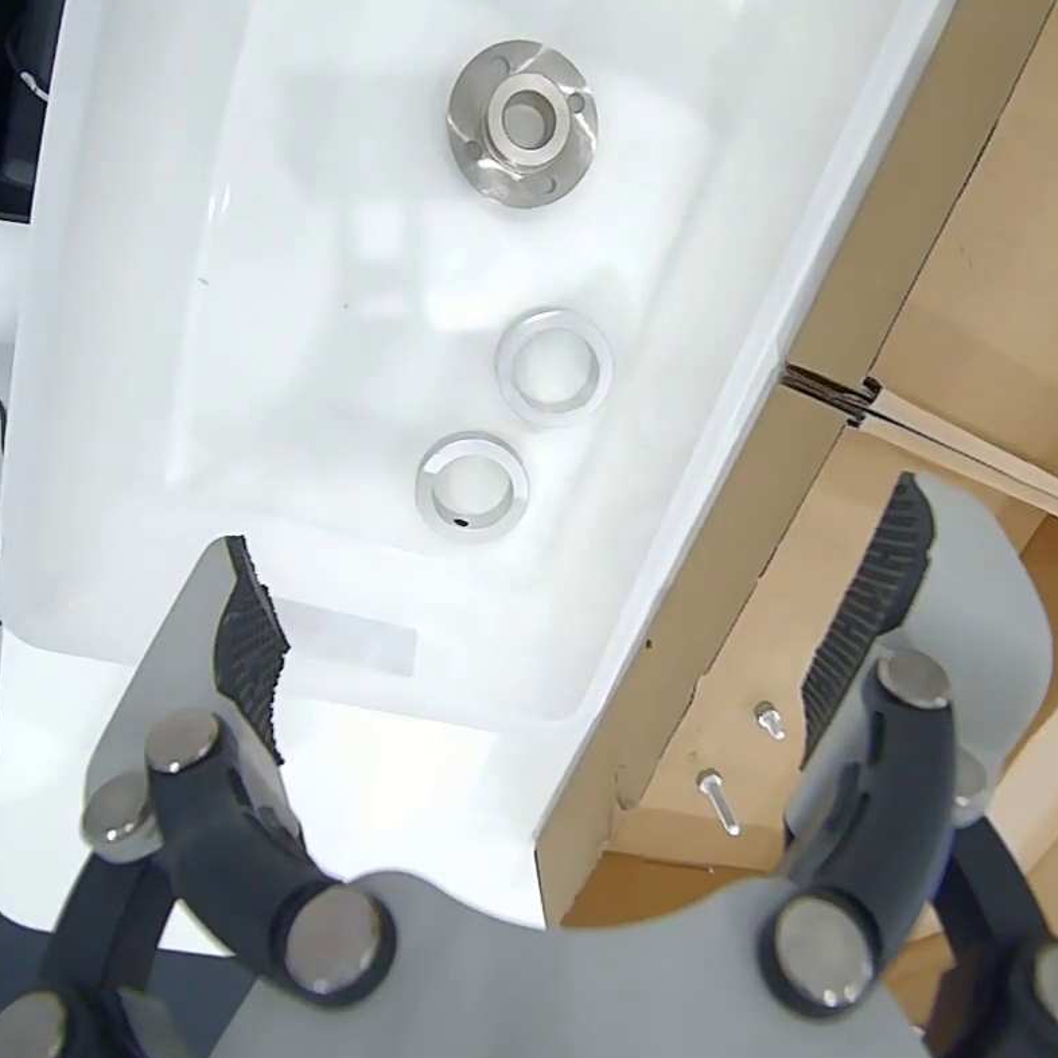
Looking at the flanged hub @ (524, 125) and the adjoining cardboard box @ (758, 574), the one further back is the adjoining cardboard box.
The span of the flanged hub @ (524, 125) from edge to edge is six centimetres.
